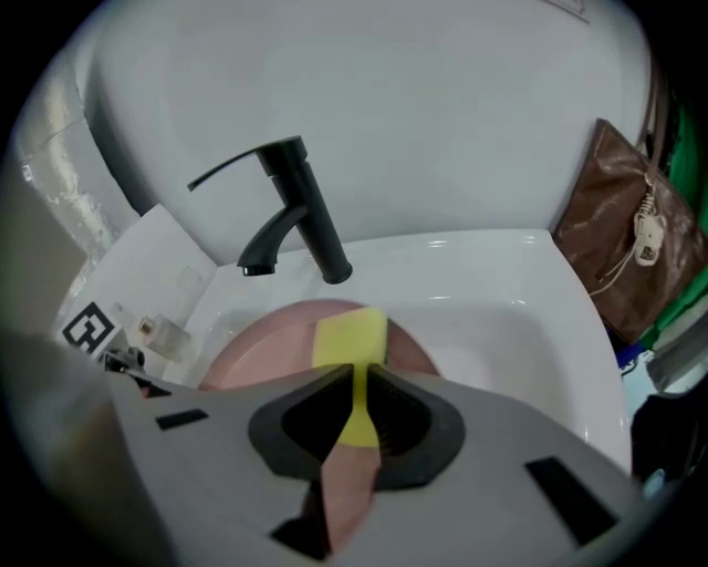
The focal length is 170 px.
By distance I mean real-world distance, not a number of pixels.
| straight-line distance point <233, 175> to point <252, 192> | 46 mm. |
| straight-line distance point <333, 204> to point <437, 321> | 230 mm. |
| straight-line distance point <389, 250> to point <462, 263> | 106 mm. |
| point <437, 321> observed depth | 192 mm. |
